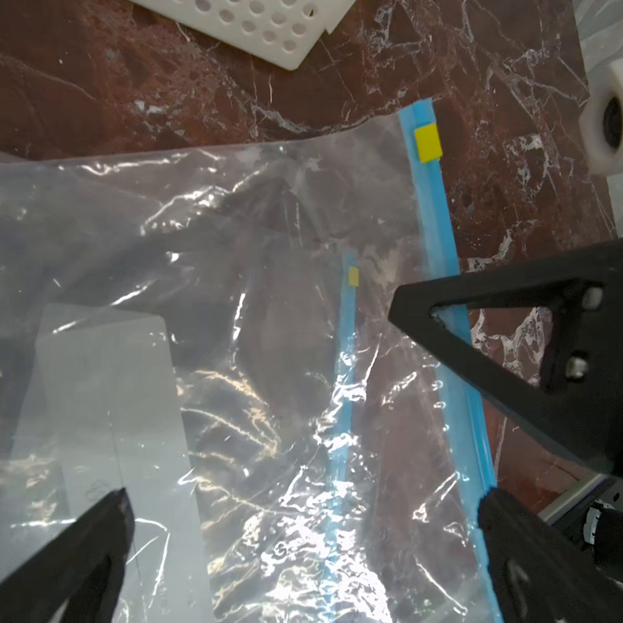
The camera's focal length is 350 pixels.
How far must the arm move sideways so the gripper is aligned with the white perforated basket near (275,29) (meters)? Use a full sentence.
Relative to the jaws, the side-to-side position of the white perforated basket near (275,29) is 0.022 m to the left.
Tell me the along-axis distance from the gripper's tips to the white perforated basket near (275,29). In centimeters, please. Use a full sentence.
For the fingertips to be even with the white perforated basket near (275,29), the arm must advance 24.5 cm.
